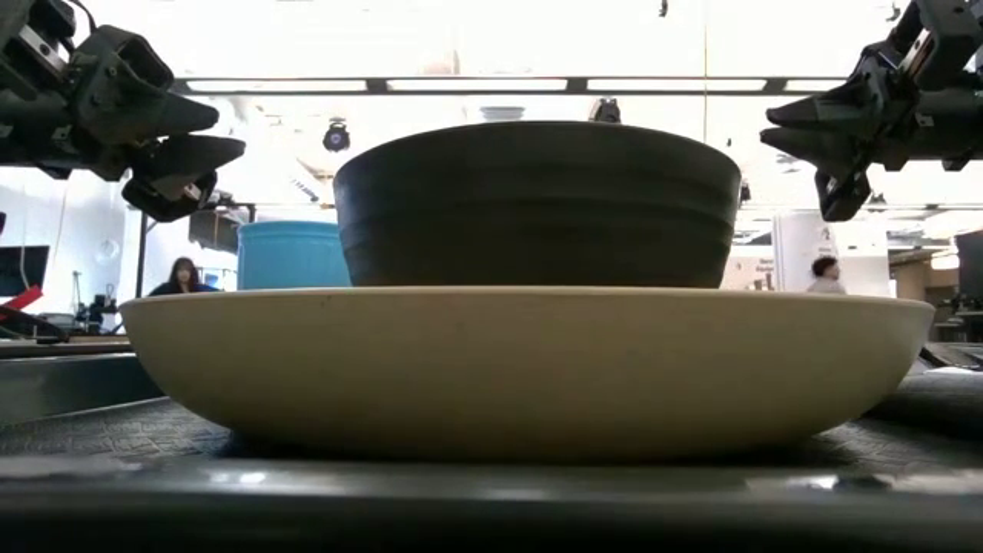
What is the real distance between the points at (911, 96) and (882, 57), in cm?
8.0
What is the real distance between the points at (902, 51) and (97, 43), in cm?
61.6
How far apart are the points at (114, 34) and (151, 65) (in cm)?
2.9
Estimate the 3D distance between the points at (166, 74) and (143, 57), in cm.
2.2
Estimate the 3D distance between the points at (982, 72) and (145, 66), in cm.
66.0
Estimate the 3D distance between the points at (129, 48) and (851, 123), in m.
0.541
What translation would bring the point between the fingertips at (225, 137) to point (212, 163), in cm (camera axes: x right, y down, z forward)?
-1.6, 1.5, 1.3
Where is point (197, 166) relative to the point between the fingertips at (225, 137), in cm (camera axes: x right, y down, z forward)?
-2.7, 1.8, 1.2
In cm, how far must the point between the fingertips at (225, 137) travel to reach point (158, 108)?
4.1
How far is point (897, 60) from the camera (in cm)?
39.7
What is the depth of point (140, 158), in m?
0.387
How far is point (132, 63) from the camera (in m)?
0.380
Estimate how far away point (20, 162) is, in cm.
36.7
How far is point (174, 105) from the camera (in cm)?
33.7
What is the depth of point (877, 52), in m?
0.413
